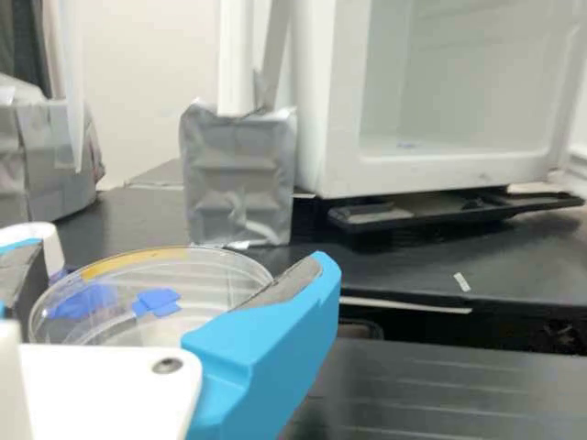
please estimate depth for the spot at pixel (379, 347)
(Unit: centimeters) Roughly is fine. Roughly 21 centimeters from the viewpoint.
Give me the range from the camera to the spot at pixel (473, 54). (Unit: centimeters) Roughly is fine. Around 59 centimeters.
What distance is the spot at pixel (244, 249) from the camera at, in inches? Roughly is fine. Close to 14 inches.
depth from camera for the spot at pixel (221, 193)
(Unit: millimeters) I'd estimate 347 millimeters.
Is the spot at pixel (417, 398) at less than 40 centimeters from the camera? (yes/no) Yes
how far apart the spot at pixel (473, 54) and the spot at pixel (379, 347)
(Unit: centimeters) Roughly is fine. I get 53 centimeters.
